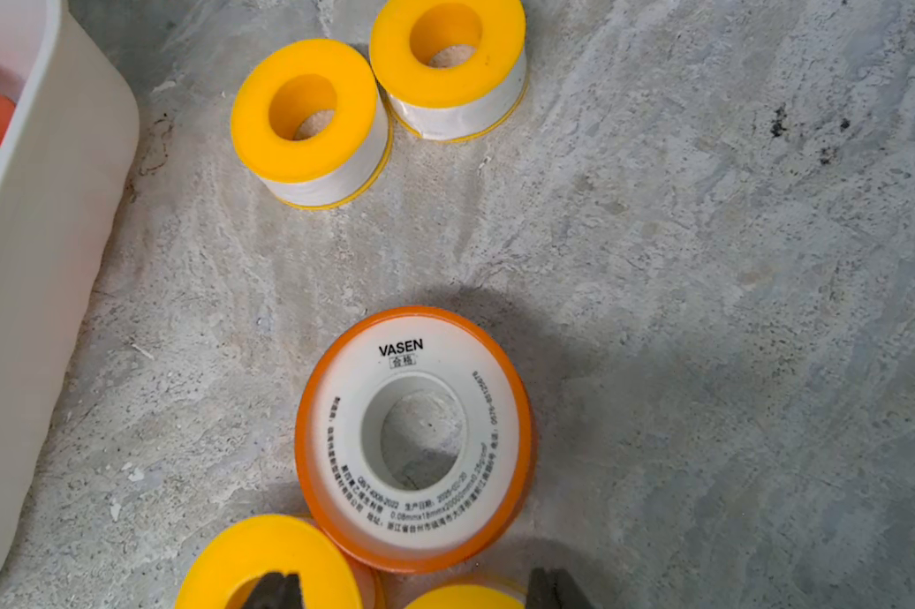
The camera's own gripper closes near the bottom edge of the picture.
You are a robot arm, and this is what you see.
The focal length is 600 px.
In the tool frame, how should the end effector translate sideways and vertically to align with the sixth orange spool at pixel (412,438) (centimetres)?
Go 0.3 centimetres to the right and 4.4 centimetres down.
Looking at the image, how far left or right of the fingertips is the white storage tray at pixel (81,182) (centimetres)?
About 12.1 centimetres to the left, I think.
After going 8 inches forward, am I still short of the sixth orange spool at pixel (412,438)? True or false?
False.
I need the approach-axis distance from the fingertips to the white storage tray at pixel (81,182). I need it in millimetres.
Close to 148 millimetres.
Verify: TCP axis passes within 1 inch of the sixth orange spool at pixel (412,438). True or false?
False.
